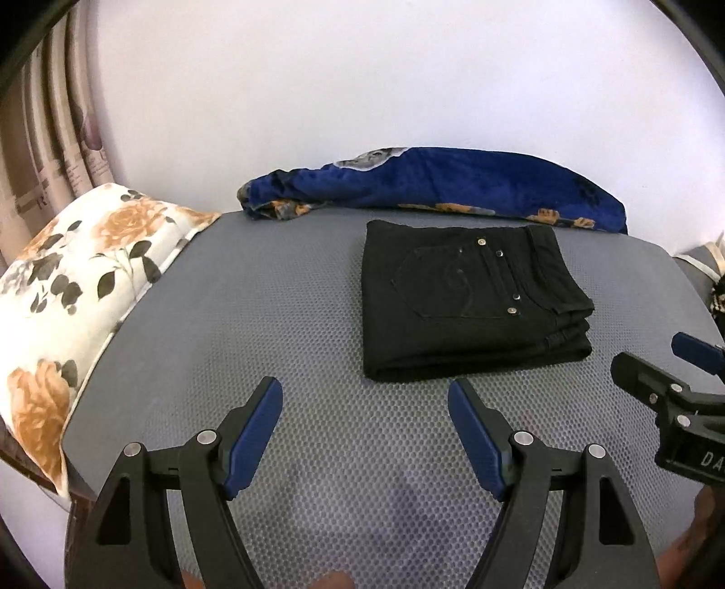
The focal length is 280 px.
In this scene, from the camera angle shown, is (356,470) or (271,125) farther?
(271,125)

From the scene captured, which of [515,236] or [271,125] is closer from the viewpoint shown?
[515,236]

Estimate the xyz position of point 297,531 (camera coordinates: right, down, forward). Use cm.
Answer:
(-5.0, 17.3, 15.9)

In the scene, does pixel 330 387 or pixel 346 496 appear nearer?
pixel 346 496

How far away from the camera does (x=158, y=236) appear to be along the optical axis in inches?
16.41

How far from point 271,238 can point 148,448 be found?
1.235ft

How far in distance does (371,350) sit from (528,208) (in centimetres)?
39.2

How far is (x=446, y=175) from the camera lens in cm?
41.2

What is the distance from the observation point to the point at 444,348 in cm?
23.5

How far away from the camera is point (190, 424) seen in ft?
0.74

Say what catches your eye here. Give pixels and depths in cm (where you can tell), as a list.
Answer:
- floral pillow (68, 281)
- pants (471, 298): 27.8 cm
- blue blanket (434, 185): 42.2 cm

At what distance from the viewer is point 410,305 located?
0.28 metres

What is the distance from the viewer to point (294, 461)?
20.3 cm

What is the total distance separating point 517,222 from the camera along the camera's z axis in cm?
44.3

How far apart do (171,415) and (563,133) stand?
79.1cm

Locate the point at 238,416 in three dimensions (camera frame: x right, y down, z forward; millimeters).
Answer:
(-41, 36, 81)

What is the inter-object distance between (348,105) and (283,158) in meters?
0.18

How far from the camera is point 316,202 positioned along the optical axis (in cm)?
49.7
